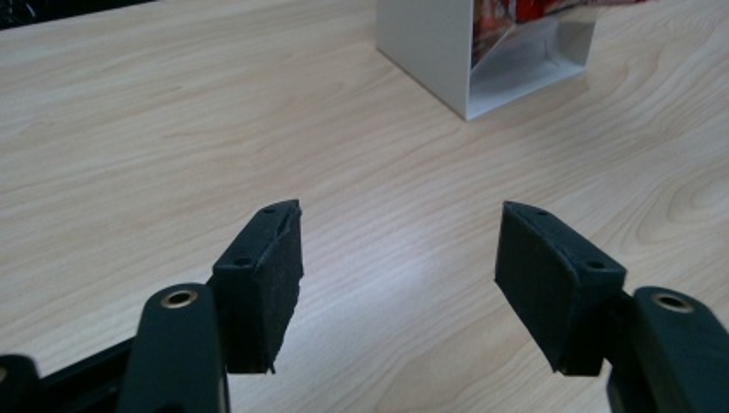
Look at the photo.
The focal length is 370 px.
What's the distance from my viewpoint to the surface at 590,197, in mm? Its depth is about 233mm.
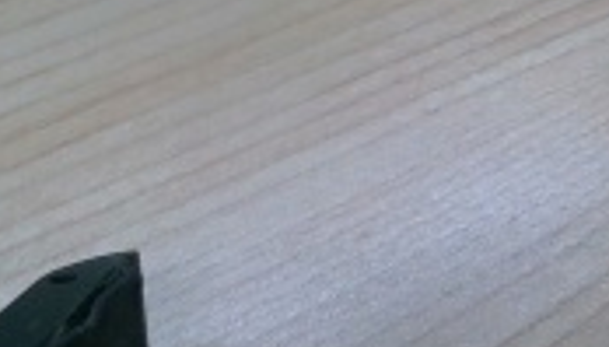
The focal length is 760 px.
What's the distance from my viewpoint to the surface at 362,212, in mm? Its depth is about 118mm.
